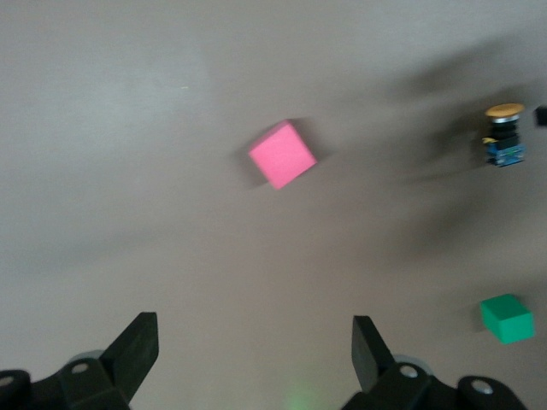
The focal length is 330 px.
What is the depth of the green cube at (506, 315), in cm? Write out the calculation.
Physical size ≈ 7.0 cm
Edges: (502, 296), (513, 341)
Size in pixels = √((513 − 502)² + (341 − 296)²) = 46 px
Distance from the camera = focal length × physical size ÷ size in pixels = 330 × 7.0 ÷ 46 = 50.2 cm
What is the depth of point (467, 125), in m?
0.46
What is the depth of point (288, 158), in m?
0.40
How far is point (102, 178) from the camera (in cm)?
46.7
